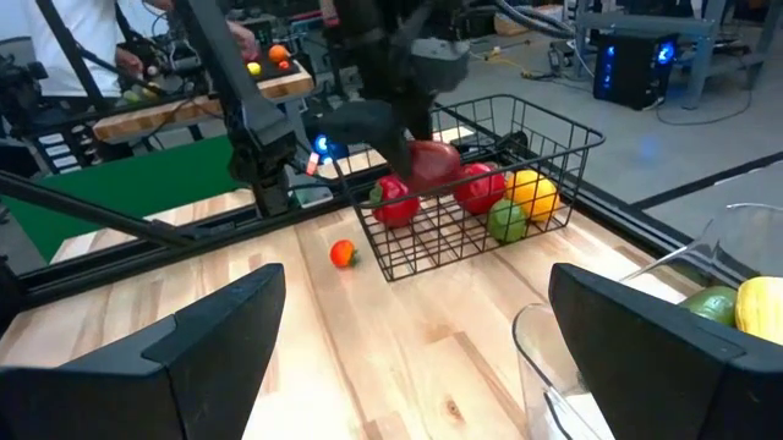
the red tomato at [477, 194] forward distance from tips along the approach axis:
379 millimeters
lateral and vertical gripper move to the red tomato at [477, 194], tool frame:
98 millimeters to the right and 94 millimeters down
